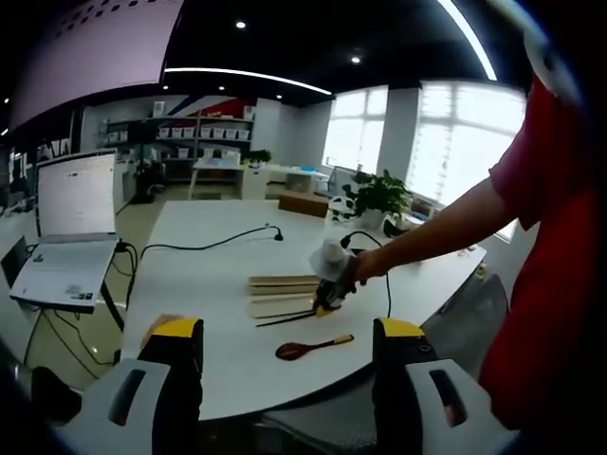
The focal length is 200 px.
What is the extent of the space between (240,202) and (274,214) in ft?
0.959

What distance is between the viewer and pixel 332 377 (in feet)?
0.997

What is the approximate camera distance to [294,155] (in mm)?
5961

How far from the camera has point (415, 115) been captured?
2.280 m

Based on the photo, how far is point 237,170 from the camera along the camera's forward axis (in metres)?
3.366

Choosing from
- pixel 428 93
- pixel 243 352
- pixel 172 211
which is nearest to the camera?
pixel 243 352

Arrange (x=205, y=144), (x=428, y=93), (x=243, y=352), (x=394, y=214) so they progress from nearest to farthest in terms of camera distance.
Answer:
1. (x=243, y=352)
2. (x=394, y=214)
3. (x=428, y=93)
4. (x=205, y=144)

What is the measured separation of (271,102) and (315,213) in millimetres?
5462

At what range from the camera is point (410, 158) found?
2.518 m

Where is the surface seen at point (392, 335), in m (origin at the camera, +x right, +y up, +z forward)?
(0.049, -0.054, 0.084)

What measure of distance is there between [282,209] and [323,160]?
3895mm

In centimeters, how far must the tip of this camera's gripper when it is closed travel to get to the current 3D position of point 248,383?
27.7

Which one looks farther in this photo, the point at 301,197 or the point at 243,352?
the point at 301,197

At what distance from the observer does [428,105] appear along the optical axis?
2072 millimetres

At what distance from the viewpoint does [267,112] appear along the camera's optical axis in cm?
519.7

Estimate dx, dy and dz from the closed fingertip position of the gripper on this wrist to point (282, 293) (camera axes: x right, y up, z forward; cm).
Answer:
(-3.7, -12.1, 39.9)

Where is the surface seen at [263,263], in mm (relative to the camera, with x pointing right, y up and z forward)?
(-110, -112, 648)

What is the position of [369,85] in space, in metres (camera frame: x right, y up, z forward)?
(1.429, 2.830, 3.014)

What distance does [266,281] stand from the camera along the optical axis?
546 mm

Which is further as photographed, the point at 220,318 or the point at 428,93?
the point at 428,93

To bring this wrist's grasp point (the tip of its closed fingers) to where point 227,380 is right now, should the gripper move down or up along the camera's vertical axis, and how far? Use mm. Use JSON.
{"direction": "down", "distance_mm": 217}

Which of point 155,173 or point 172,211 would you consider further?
point 155,173

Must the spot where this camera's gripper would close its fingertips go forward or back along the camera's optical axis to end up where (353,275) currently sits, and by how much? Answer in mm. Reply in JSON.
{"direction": "forward", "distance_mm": 259}

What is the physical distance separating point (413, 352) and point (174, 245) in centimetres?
76.6

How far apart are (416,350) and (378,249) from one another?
1.105 ft

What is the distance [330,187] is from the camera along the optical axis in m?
3.091

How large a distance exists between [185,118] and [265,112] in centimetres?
234.1
